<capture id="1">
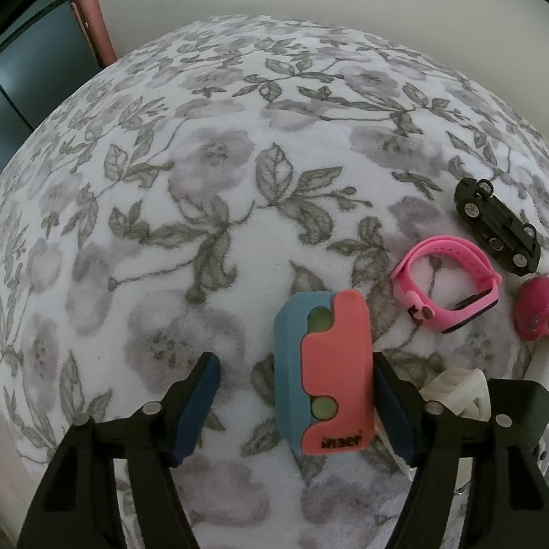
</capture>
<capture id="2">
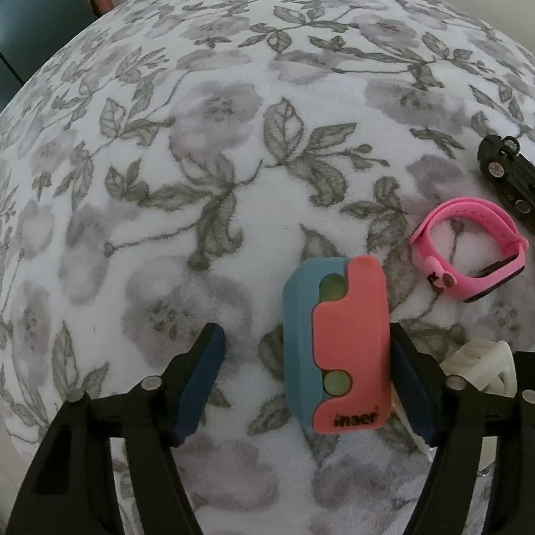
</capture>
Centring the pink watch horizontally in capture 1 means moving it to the left.
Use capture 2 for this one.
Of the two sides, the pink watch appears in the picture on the right.
